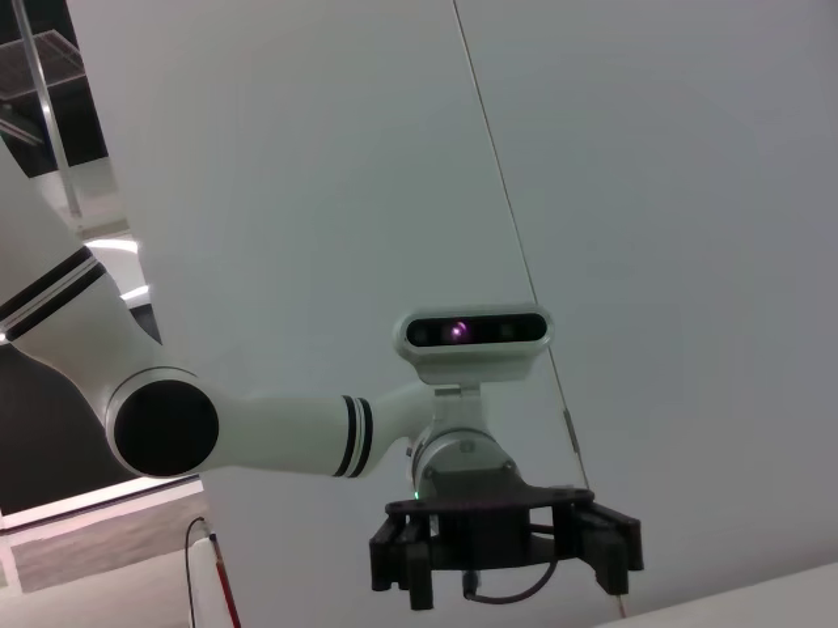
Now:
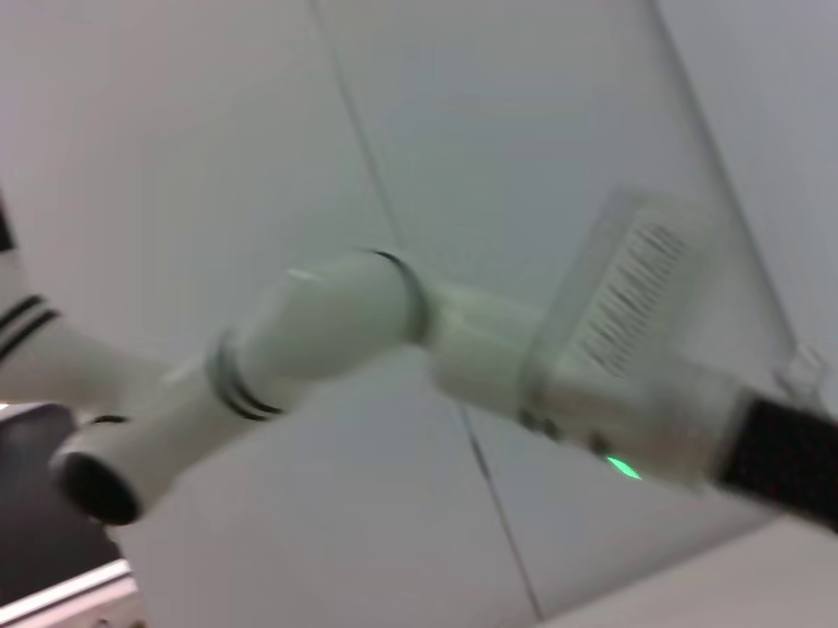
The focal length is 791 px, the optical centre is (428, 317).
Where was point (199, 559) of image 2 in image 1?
[257, 498]
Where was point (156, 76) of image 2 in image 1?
out of view
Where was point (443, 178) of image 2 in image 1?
[547, 117]
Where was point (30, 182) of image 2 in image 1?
[113, 94]
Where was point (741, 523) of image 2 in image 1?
out of view
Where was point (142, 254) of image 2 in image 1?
[220, 179]
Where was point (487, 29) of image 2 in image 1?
out of view
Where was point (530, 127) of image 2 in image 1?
[654, 63]
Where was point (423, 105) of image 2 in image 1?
[533, 31]
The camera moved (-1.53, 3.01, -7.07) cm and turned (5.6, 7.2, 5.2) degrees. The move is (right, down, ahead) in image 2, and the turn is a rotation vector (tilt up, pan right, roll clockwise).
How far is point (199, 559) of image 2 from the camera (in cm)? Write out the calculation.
Same point in image 1: (257, 498)
Lens distortion: small
Without the rotation = (257, 498) rotated by (-5.6, -7.2, -5.2) degrees = (165, 610)
Disparity in y = 610 - 559 = 51 px
Pixels from centre = 610 - 317 = 293 px
Depth = (focal length * move down - pixels from centre * move ahead) / disparity = (791 * 3.01 - 293 * (-7.07)) / 51 = (2380.91 - (-2071.51)) / 51 = 4452.42 / 51 = 87.3 cm
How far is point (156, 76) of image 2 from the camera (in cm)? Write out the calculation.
Same point in image 1: out of view, so can't triangulate
Estimated depth: about 93.8 cm
